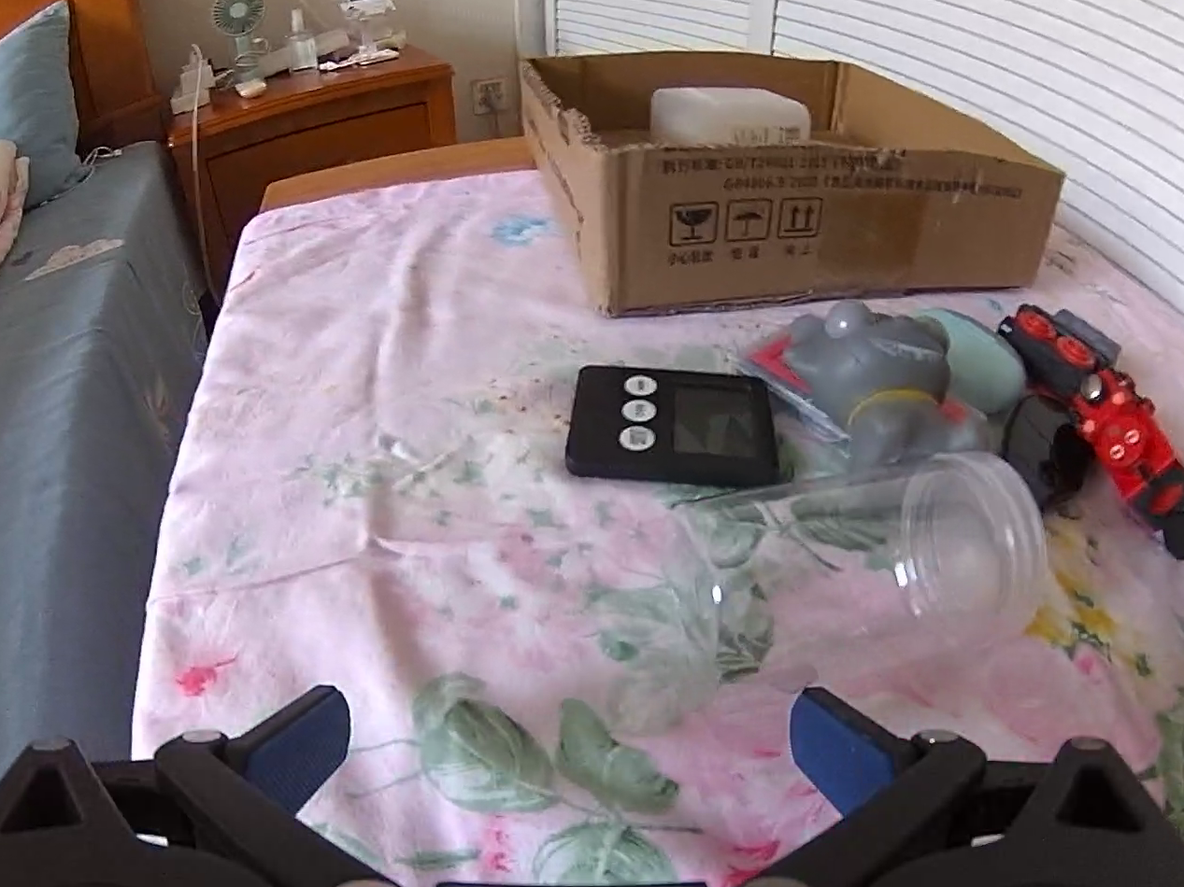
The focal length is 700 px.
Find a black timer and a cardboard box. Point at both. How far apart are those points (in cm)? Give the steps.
Black timer: pixel (672, 424), depth ≈ 22.7 cm
Cardboard box: pixel (813, 218), depth ≈ 26.1 cm
Offset across the image ≈ 11.9 cm
Depth offset = 26.1 − 22.7 = 3.4 cm
Total distance = √(offset across the image² + depth offset²) = √(11.9² + 3.4²) = 12.4 cm
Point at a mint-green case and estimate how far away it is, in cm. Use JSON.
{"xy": [985, 360], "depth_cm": 23.6}
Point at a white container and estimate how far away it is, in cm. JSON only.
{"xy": [727, 113], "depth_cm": 34.8}
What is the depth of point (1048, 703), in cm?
16.1
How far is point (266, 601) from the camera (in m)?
0.194
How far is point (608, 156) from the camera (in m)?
0.227
